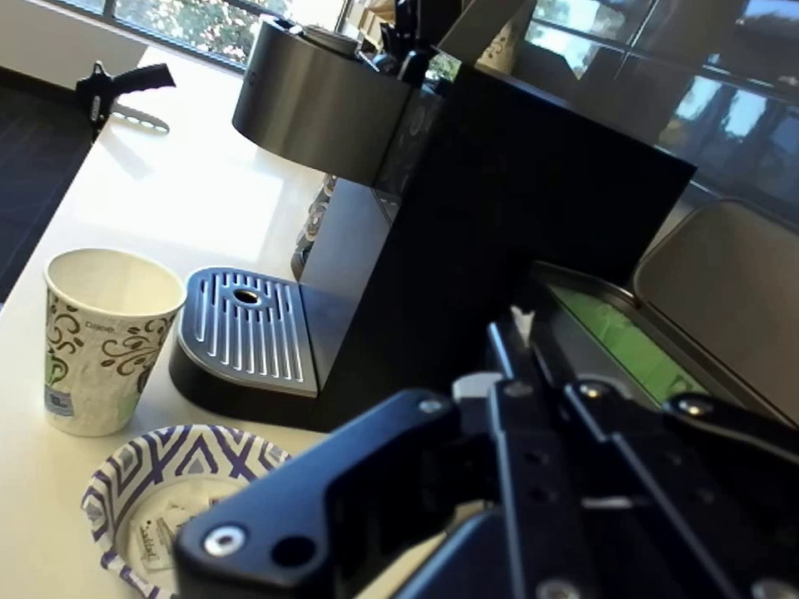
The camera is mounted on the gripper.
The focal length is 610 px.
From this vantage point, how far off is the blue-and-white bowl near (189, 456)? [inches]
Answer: The distance between the lens and the blue-and-white bowl near (189, 456) is 16.9in.
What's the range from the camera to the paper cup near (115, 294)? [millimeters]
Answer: The camera sees the paper cup near (115, 294) at a depth of 452mm.
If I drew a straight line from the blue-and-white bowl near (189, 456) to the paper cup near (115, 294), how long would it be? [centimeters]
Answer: From the blue-and-white bowl near (189, 456) to the paper cup near (115, 294) it is 13.3cm.
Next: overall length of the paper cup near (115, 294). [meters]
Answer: Measured end to end, the paper cup near (115, 294) is approximately 0.131m.
